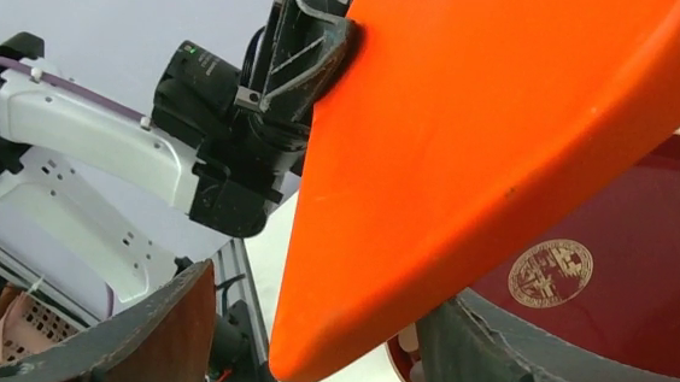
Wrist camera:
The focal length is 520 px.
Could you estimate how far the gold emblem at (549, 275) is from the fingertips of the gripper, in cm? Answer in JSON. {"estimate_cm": 34.3}
